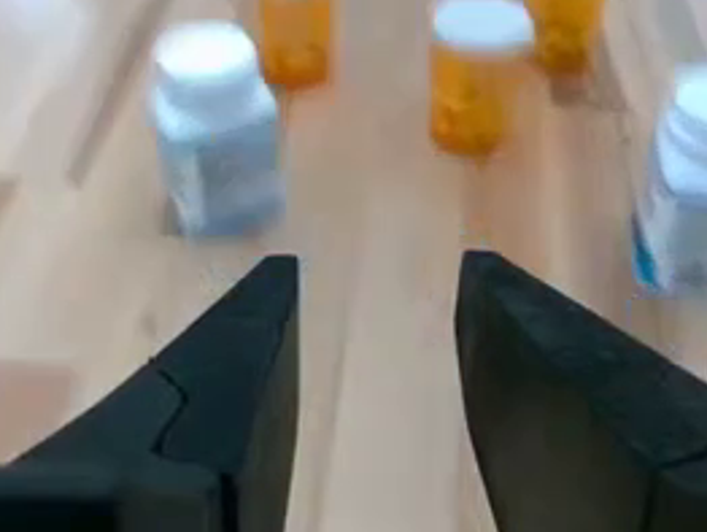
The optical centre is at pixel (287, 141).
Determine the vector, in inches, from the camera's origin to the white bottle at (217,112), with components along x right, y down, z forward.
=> [-1.1, -0.6, 13.7]
